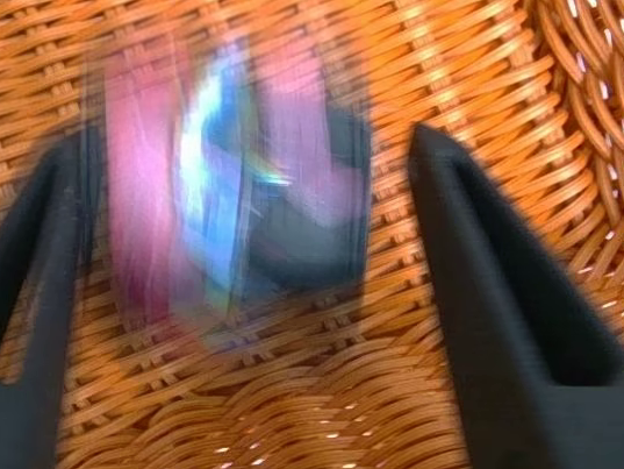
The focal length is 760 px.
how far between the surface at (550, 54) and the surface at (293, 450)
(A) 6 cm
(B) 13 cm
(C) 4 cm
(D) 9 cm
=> (B)
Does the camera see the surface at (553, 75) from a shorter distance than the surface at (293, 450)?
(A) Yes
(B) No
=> (B)
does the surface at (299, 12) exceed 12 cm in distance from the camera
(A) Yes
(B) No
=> (A)
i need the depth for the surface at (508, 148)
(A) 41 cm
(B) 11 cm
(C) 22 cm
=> (C)
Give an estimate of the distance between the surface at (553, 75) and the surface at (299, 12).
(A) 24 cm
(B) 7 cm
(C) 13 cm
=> (B)
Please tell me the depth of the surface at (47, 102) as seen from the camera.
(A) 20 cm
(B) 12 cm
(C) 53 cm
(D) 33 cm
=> (A)
